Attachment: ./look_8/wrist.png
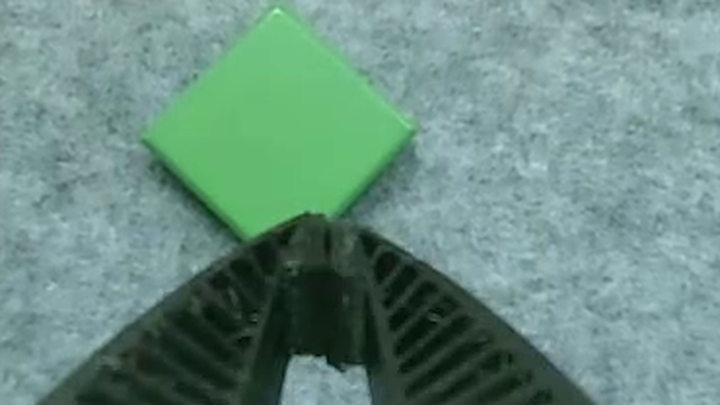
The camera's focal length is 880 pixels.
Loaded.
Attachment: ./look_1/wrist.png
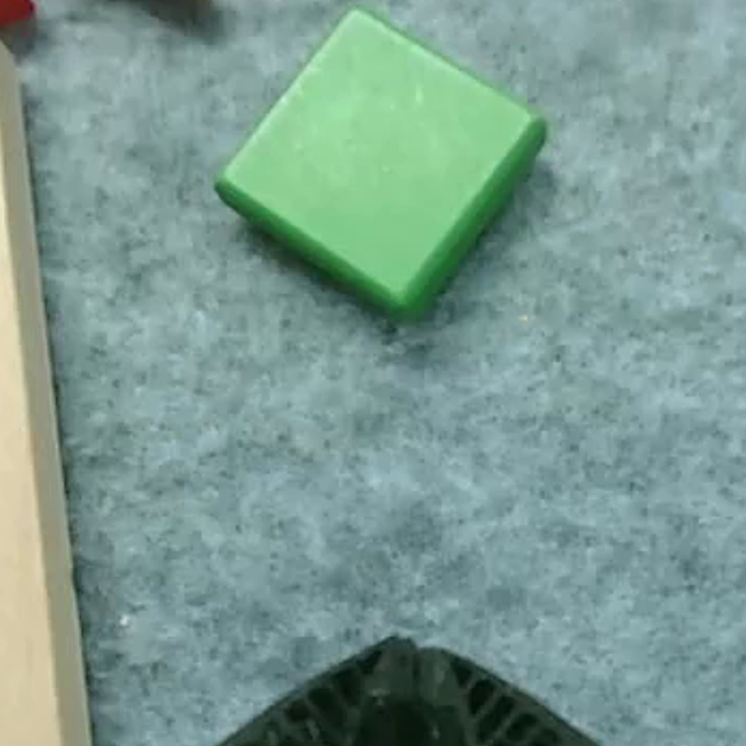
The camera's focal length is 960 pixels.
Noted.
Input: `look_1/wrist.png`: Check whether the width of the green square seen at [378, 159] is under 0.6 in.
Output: No.
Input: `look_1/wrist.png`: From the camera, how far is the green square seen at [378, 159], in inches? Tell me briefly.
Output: The green square seen at [378, 159] sits about 5.5 in away.
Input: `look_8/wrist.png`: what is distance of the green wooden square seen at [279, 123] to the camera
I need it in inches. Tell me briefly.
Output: The camera is 6.2 in from the green wooden square seen at [279, 123].
